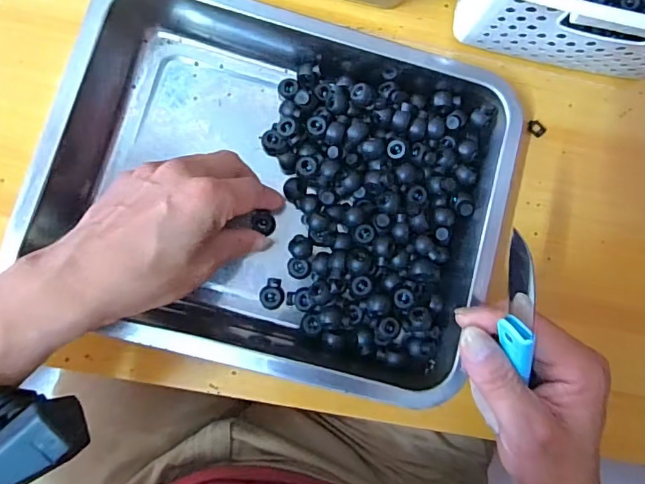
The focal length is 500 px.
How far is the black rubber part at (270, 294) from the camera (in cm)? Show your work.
Edges: (272, 278), (272, 310)
Physical span ≈ 2.4 cm
Span in the image = 310 − 278 = 32 px
Distance from the camera = focal length × physical span / span in the image = 500 × 2.4 / 32 = 37.5 cm
